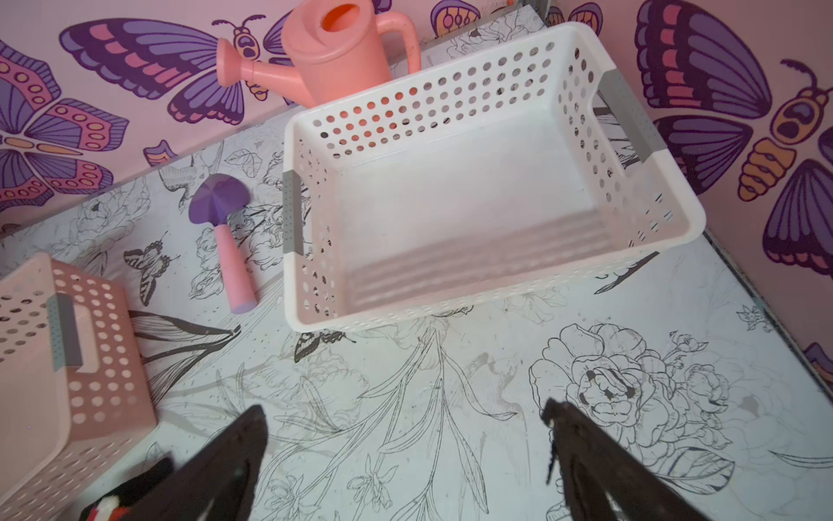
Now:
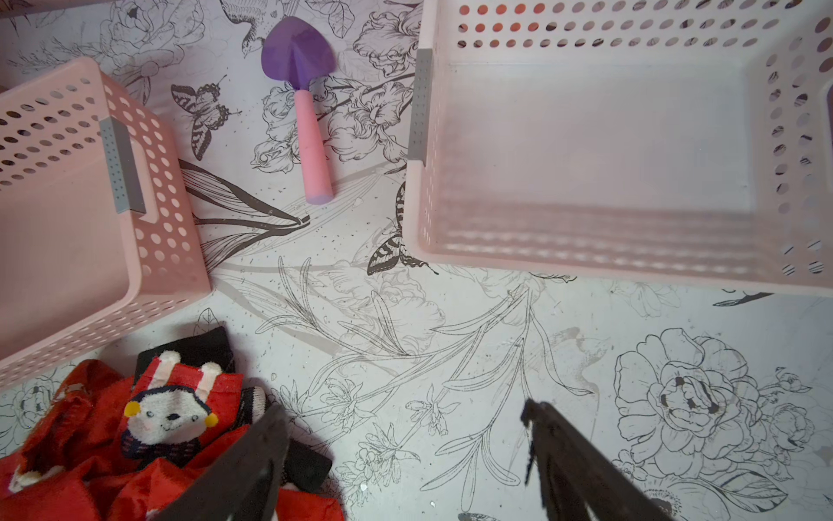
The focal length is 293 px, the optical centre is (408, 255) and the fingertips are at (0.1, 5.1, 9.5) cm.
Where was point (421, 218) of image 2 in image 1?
[302, 296]
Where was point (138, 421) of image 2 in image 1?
out of view
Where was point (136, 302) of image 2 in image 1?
[69, 452]
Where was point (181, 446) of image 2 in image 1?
out of view
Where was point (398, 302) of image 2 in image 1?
[324, 380]
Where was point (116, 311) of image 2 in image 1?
[49, 467]
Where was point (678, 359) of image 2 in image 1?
[582, 354]
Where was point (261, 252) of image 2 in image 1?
[201, 371]
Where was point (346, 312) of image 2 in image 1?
[280, 405]
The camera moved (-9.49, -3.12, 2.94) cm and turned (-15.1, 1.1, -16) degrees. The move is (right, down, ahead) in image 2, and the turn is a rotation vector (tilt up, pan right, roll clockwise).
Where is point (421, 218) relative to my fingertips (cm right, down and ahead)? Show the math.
In image 1: (302, 296)
Lens distortion: small
Corrected for the turn = (302, 296) rotated by (15.1, -1.1, 16) degrees = (298, 187)
Parallax in x = 298 - 421 = -123 px
Pixels from centre = 298 - 408 = -110 px
Depth = (focal length · move right - pixels from centre · move ahead) / parallax = (293 · (-9.49) - (-110) · 2.94) / (-123) = (-2780.57 - (-323.4)) / (-123) = -2457.17 / (-123) = 20.0 cm
Right of the camera ≈ 0.9 cm
Down from the camera ≈ -2.3 cm
Offset = (right, down, depth) - fingertips = (0.9, -2.3, 20.0) - (0.1, 5.1, 9.5) = (0.8, -7.4, 10.5) cm
If I closed now, would that point be between the fingertips? no
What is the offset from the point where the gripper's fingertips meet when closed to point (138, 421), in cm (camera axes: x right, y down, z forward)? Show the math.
In image 1: out of view, so can't triangulate
Estimated depth ≈ 23.3 cm
Right of the camera ≈ -21.6 cm
Down from the camera ≈ 12.4 cm
Offset = (right, down, depth) - fingertips = (-21.6, 12.4, 23.3) - (0.1, 5.1, 9.5) = (-21.7, 7.3, 13.8) cm
If I closed now, would that point be between the fingertips? no
